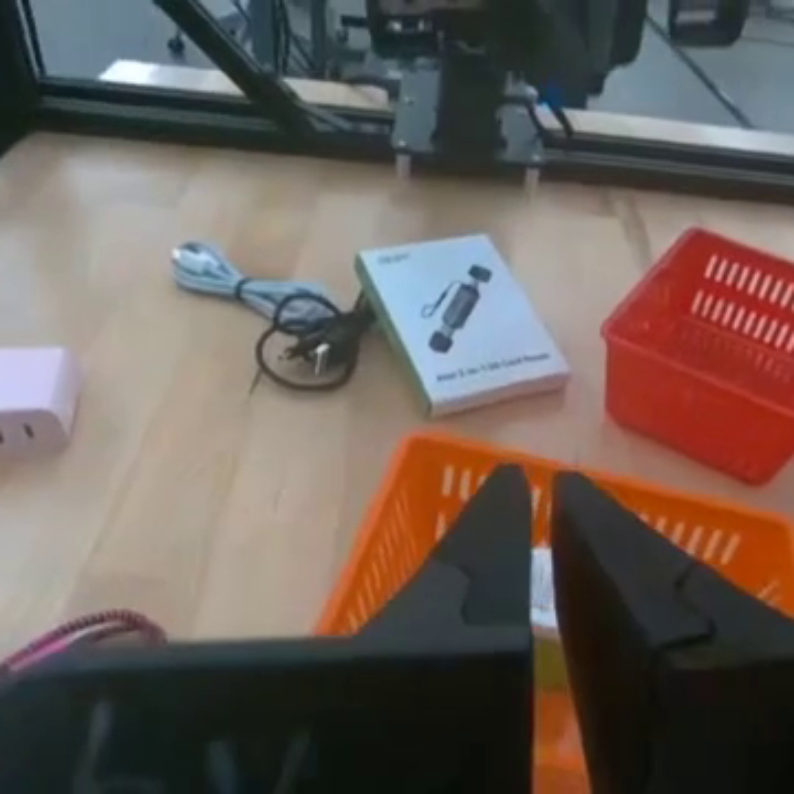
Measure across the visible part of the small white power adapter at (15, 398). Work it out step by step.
True span ~ 5.0 cm
Edge pixels: (15, 349), (15, 457)
Span in the image = 457 - 349 = 108 px
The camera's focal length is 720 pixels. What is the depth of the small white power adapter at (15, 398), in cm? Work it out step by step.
Depth = focal length * true span / span in the image = 720 * 5.0 / 108 = 33.3 cm
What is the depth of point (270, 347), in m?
0.40
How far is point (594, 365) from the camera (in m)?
0.43
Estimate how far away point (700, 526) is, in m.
0.28
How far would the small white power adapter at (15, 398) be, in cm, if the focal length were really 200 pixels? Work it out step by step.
Depth = focal length * true span / span in the image = 200 * 5.0 / 108 = 9.3 cm
